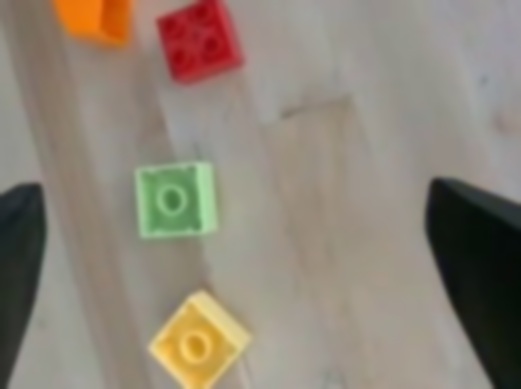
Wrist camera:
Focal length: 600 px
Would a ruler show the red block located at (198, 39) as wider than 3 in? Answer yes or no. No.
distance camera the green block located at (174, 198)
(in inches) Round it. 11
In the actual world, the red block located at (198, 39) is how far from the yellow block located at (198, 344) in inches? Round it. 5
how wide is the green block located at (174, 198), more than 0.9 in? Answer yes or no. Yes.
